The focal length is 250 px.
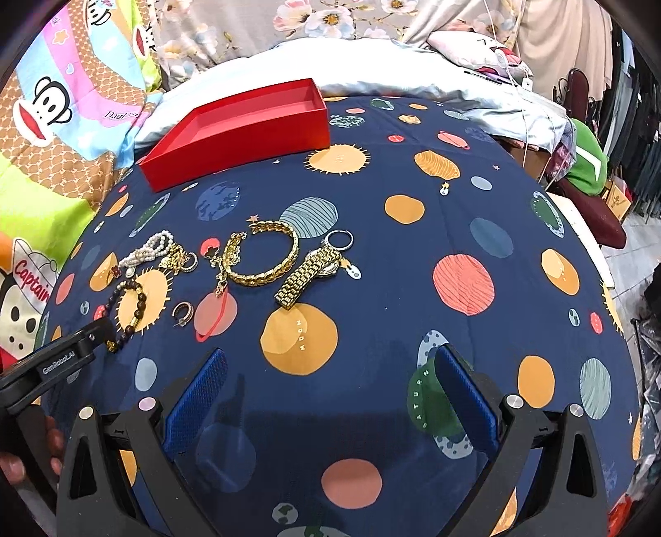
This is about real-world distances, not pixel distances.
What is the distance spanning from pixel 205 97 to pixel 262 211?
0.497m

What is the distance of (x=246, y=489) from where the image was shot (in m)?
0.097

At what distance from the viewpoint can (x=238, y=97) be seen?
0.370m

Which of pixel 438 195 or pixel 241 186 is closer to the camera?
pixel 438 195

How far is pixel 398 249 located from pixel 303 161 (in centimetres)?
15.3

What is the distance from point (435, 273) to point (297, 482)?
0.153m

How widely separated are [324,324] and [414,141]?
25.4 cm

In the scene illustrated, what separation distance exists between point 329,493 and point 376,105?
19.37 inches

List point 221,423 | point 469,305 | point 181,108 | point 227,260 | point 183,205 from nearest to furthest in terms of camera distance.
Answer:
point 221,423, point 469,305, point 227,260, point 183,205, point 181,108

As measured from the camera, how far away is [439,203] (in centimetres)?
20.3

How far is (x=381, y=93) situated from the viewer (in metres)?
0.401

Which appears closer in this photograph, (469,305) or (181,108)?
(469,305)

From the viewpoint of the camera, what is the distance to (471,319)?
0.142 m

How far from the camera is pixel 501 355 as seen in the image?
126mm

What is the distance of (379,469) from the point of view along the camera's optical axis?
10.1 centimetres

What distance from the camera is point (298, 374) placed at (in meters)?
0.135

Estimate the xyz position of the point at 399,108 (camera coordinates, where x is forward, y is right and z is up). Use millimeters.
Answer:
(355, 115, 288)

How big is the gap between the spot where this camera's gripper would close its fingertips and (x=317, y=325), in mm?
25

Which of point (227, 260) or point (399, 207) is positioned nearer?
point (227, 260)

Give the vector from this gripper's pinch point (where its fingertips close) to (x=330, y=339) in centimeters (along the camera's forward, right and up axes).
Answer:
(1.6, -0.2, 0.1)

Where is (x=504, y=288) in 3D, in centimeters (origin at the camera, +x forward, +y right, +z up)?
(15.1, 12.1, -0.7)

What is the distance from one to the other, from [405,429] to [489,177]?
0.854 feet

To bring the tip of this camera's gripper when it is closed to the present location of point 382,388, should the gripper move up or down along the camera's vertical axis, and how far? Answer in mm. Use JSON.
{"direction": "down", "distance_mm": 22}

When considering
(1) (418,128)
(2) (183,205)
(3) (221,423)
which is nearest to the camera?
(3) (221,423)

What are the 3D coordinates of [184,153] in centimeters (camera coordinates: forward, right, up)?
(23.5, -17.0, 14.4)

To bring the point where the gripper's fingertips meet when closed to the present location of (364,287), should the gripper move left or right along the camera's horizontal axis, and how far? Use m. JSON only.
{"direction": "right", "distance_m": 0.020}

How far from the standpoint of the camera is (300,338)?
14.7 cm
